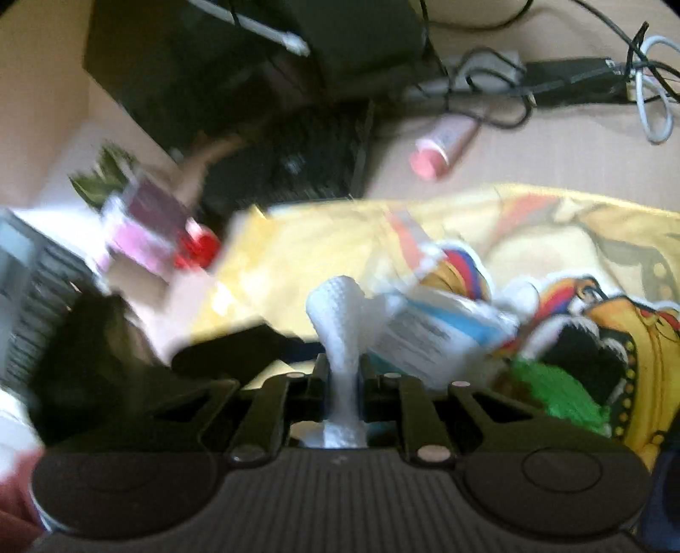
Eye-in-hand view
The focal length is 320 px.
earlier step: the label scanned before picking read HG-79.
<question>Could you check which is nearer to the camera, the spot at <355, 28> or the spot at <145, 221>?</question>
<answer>The spot at <355, 28></answer>
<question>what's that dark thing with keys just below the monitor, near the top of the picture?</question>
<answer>it's a black computer keyboard.</answer>
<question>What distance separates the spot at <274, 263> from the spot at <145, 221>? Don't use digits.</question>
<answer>Fifteen inches</answer>
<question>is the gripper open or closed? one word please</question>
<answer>closed</answer>
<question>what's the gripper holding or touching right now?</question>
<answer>a white textured piece of material</answer>
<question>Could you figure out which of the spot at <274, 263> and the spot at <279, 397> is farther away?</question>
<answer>The spot at <274, 263></answer>
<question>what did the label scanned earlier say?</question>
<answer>HG-79</answer>
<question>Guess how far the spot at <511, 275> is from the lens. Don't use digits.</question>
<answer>Eight inches</answer>
